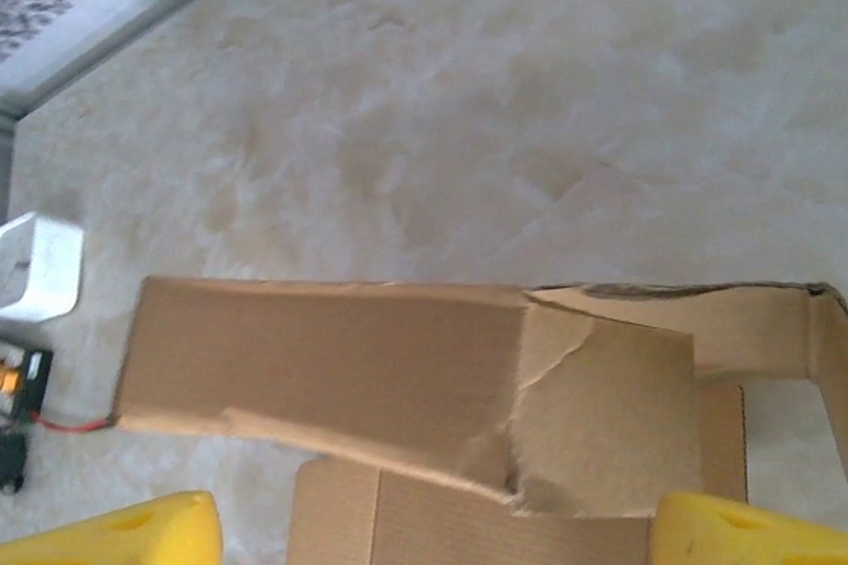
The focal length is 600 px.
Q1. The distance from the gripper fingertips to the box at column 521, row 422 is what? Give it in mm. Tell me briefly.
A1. 42 mm, roughly.

